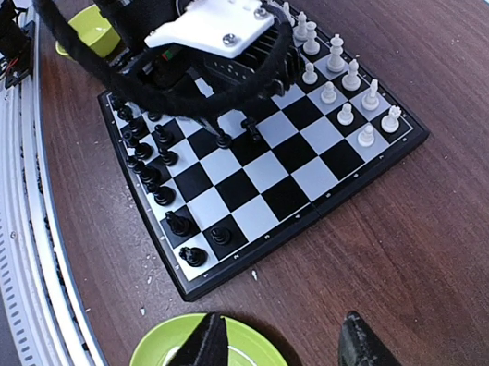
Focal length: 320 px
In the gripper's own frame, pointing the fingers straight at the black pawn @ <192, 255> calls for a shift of 7 cm to the left and 9 cm down.
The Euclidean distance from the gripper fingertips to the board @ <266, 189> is 19 cm.
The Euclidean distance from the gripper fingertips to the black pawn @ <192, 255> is 18 cm.
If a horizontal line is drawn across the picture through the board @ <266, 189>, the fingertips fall below it.
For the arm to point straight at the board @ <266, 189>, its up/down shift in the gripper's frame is 5 cm down.
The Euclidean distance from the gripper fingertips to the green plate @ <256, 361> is 18 cm.
